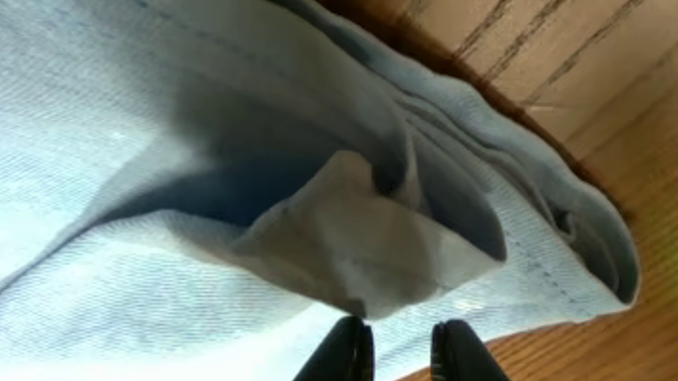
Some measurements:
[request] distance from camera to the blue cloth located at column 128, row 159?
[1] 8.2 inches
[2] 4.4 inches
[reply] [2] 4.4 inches
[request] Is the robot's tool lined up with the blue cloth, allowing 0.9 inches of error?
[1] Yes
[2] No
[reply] [2] No
